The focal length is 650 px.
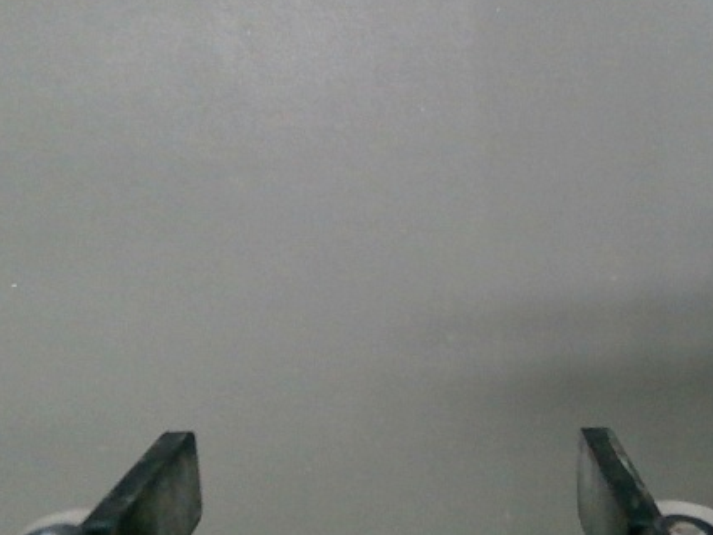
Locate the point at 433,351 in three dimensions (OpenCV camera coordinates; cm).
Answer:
(7.1, 7.6, 59.8)

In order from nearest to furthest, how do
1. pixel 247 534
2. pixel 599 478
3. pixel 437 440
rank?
pixel 599 478
pixel 437 440
pixel 247 534

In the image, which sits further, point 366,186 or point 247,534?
point 247,534

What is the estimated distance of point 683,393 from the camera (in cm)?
58.0

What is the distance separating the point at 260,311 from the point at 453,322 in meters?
0.176

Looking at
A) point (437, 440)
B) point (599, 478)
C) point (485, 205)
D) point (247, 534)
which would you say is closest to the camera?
point (599, 478)

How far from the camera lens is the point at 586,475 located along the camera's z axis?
140 millimetres

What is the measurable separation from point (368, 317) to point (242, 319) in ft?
0.377

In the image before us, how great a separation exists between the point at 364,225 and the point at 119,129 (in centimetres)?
23.1

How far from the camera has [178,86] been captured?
57.6cm

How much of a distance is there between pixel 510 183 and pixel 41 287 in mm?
436

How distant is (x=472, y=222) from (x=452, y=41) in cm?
15.8

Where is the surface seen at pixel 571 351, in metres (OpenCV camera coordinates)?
(0.197, 0.077, 0.584)

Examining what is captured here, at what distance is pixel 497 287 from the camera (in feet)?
1.903

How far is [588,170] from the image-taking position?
1.804 ft

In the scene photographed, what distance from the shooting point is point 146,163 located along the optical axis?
0.593 metres

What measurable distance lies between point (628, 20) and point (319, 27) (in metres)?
0.265

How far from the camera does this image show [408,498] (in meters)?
0.630

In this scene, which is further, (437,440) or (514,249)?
(437,440)

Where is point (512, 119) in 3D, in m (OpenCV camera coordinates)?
(0.136, -0.129, 0.549)

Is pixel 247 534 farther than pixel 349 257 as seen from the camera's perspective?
Yes

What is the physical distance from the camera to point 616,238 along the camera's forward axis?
0.559 meters

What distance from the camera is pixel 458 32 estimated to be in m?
0.540
